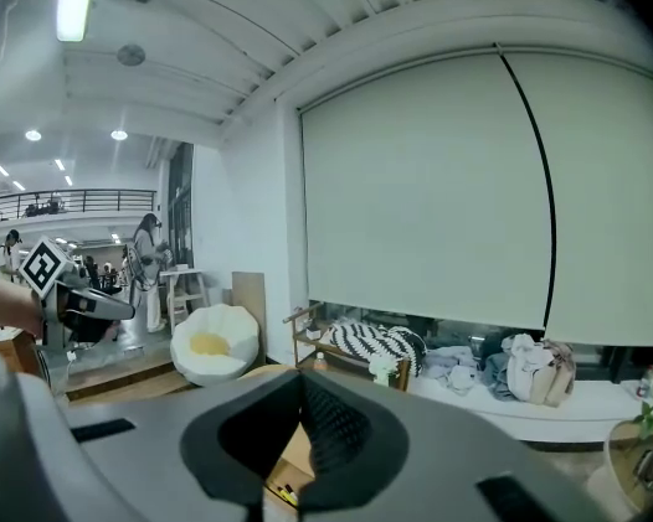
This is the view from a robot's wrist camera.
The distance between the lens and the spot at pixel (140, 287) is 1.74 m.
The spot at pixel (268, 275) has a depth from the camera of 1.68 m.
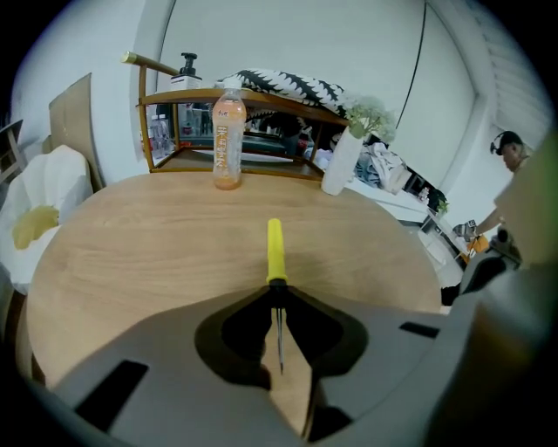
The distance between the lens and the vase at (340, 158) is 0.32 m.
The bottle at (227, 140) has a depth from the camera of 0.22 m.
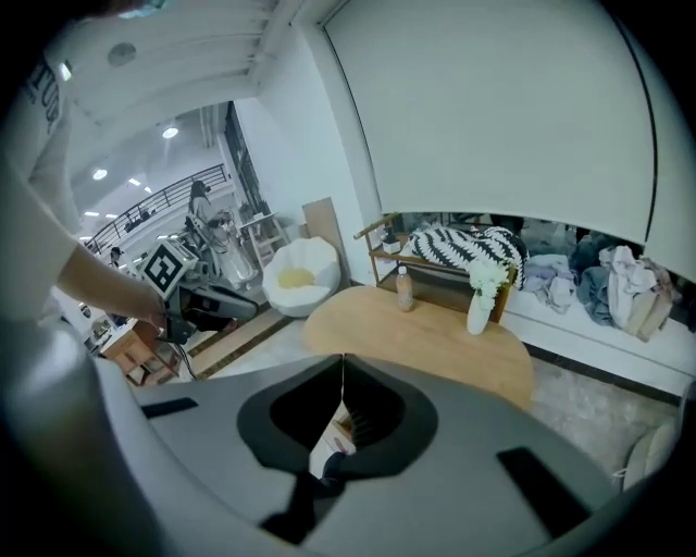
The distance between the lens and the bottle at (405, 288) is 0.66 m.
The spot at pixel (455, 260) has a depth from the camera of 0.52 m.
